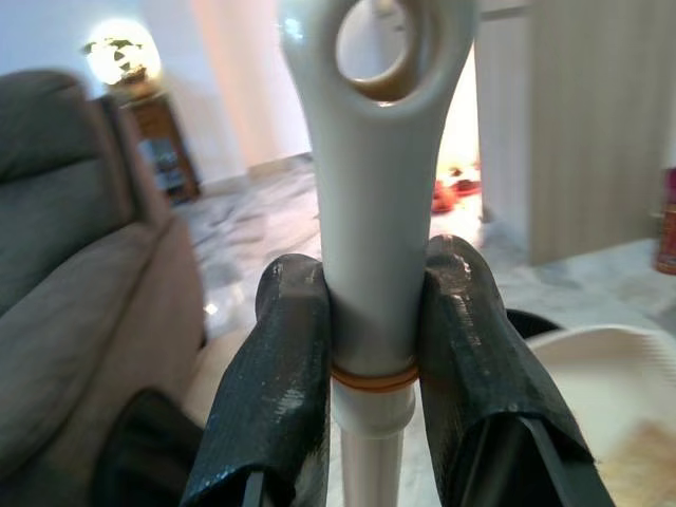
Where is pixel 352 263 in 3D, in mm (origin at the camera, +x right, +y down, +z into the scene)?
(2, 2, 79)

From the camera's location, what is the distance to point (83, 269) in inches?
34.62

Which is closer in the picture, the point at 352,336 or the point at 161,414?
the point at 352,336

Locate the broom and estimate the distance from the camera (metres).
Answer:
[373,189], 0.070 metres

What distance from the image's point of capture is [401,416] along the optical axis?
0.359ft

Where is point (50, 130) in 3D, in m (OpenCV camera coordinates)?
(-0.637, -0.264, 0.930)

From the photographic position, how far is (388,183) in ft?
0.23

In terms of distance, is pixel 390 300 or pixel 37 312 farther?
pixel 37 312

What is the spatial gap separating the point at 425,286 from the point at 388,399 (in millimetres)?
31

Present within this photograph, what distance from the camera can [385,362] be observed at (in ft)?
0.29

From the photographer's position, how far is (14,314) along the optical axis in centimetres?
84.0

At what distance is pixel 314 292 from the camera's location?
0.253 ft

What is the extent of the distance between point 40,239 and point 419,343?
1115mm

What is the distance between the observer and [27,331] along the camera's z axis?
813mm

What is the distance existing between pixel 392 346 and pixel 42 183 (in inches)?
43.78

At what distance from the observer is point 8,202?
95.3 centimetres

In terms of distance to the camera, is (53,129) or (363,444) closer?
(363,444)

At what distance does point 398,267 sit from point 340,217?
0.01 metres
